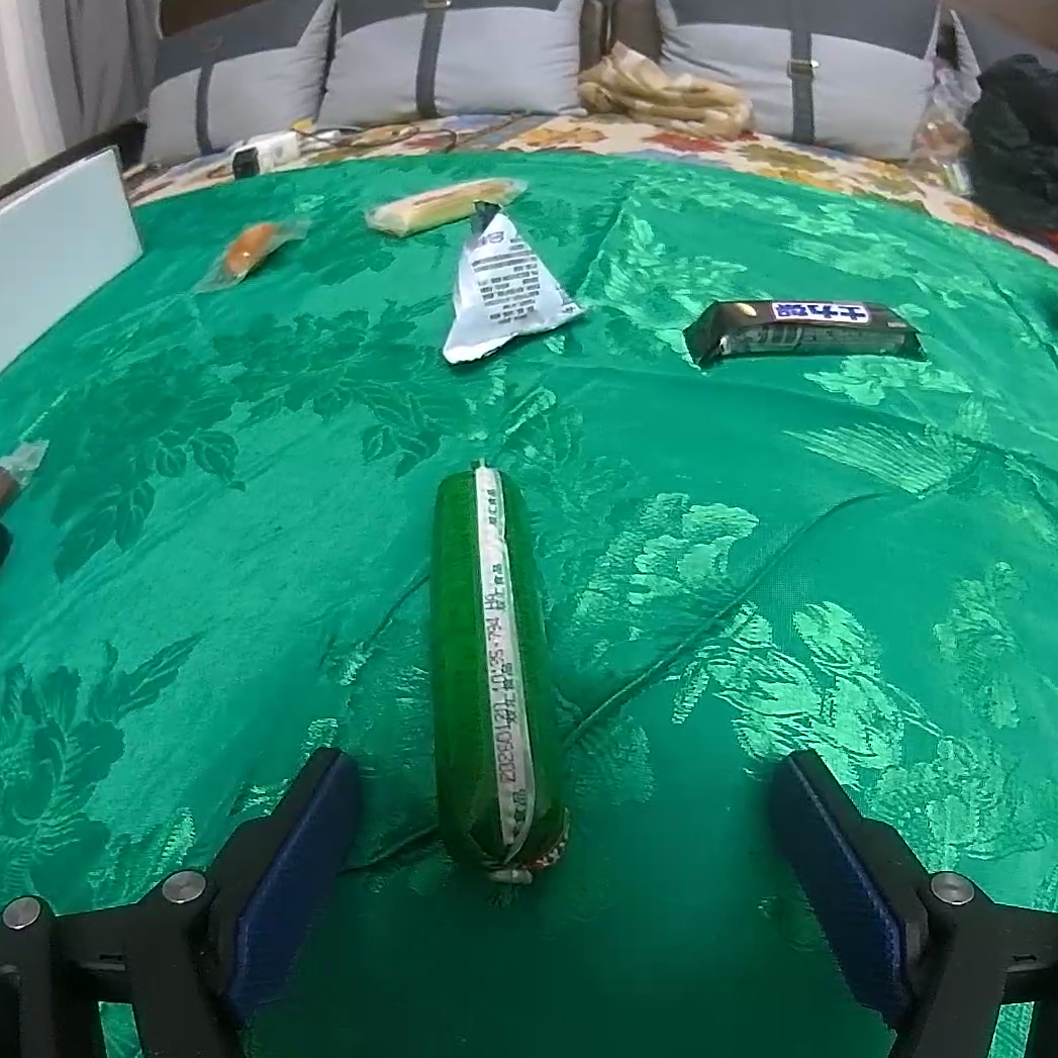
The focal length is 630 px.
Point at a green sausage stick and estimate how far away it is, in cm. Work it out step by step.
Pixel: (488, 664)
Endpoints: (430, 680), (547, 673)
Size in the image = sqrt((547 - 430)^2 + (680 - 673)^2) = 117 px
Real size ≈ 2.2 cm
Depth = focal length * real size / size in the image = 630 * 2.2 / 117 = 11.8 cm
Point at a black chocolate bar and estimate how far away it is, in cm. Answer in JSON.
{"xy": [804, 327], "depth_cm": 20.4}
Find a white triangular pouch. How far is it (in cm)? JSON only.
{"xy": [501, 287], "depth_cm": 19.8}
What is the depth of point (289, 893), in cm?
7.7
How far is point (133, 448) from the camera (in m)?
0.195
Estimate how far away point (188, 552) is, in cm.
15.9
